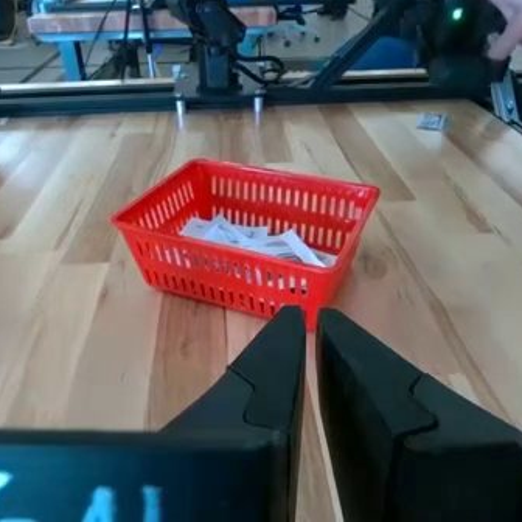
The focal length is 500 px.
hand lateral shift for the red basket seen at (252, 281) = left: 22 mm
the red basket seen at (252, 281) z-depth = 301 mm
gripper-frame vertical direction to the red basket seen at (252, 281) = down
